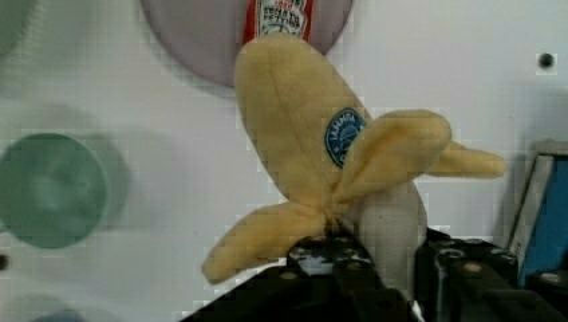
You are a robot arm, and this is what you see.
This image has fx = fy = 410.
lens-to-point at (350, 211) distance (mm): 149
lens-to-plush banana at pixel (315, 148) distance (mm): 161
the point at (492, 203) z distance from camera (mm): 498
